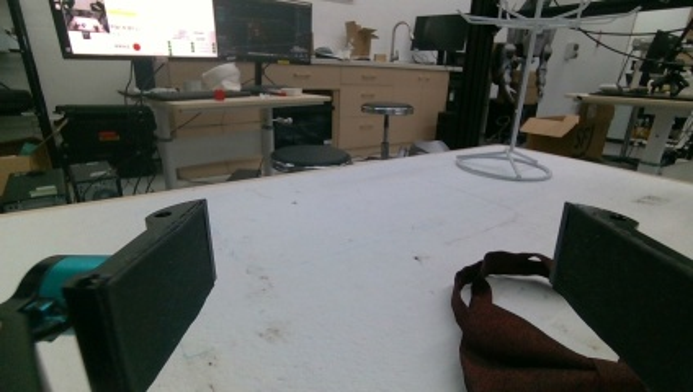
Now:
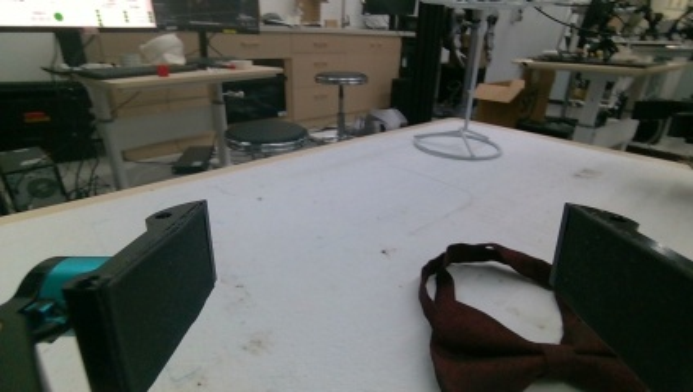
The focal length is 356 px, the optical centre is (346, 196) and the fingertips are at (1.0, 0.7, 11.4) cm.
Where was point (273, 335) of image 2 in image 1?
[292, 326]
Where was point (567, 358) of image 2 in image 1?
[627, 377]
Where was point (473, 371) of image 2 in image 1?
[509, 379]
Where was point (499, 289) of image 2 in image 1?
[544, 305]
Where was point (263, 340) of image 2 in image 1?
[281, 329]
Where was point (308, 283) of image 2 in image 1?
[333, 280]
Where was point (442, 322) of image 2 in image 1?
[474, 325]
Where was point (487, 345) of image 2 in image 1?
[526, 353]
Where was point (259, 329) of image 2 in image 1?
[277, 318]
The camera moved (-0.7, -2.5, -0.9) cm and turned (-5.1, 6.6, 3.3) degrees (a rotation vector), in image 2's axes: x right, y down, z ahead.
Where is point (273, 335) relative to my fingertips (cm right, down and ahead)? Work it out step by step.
Match in image 1: (292, 326)
Lens distortion: small
Without the rotation = (292, 326) rotated by (5.1, -6.6, -3.3) degrees = (258, 298)
Shift in y = 298 - 335 = -37 px
Pixels from centre = 298 - 196 = 102 px
Depth = (focal length * move down - pixels from centre * move ahead) / shift = (356 * (-2.5) - 102 * (-0.9)) / (-37) = (-890 - (-91.8)) / (-37) = -798.2 / (-37) = 21.6 cm
Right of the camera = (x - centre x) * depth / focal length = (273 - 346) * 21.6 / 356 = -4.4 cm
Down from the camera = (y - centre y) * depth / focal length = (335 - 196) * 21.6 / 356 = 8.4 cm
From the fingertips = (right, down, depth) - fingertips = (-4.4, 8.4, 21.6) - (1.0, 0.7, 11.4) = (-5.4, 7.7, 10.2) cm
Between the fingers? no
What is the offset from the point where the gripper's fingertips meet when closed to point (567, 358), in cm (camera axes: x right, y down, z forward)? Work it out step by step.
Match in image 1: (627, 377)
Lens distortion: small
Without the rotation = (627, 377) rotated by (5.1, -6.6, -3.3) degrees = (565, 313)
Shift in y = 313 - 358 = -45 px
Pixels from centre = 313 - 196 = 117 px
Depth = (focal length * move down - pixels from centre * move ahead) / shift = (356 * (-2.5) - 117 * (-0.9)) / (-45) = (-890 - (-105.3)) / (-45) = -784.7 / (-45) = 17.4 cm
Right of the camera = (x - centre x) * depth / focal length = (567 - 346) * 17.4 / 356 = 10.8 cm
Down from the camera = (y - centre y) * depth / focal length = (358 - 196) * 17.4 / 356 = 7.9 cm
From the fingertips = (right, down, depth) - fingertips = (10.8, 7.9, 17.4) - (1.0, 0.7, 11.4) = (9.8, 7.2, 6.0) cm
Between the fingers? no
